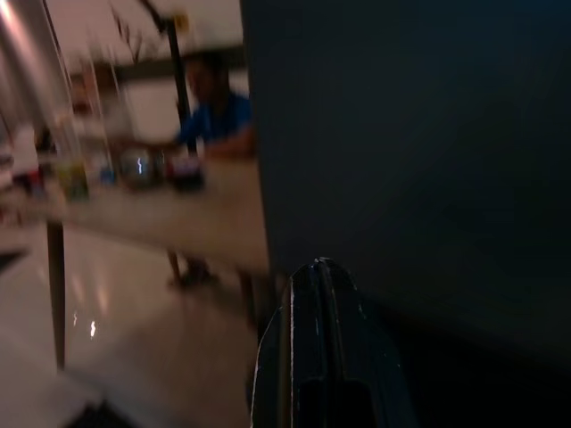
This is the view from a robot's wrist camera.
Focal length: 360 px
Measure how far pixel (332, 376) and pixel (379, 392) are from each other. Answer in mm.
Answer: 9 mm
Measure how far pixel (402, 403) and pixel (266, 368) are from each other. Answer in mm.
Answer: 27 mm
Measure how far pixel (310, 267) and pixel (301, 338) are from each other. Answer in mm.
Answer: 26 mm
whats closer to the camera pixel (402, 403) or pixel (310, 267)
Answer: pixel (402, 403)
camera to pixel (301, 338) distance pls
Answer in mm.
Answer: 75 mm
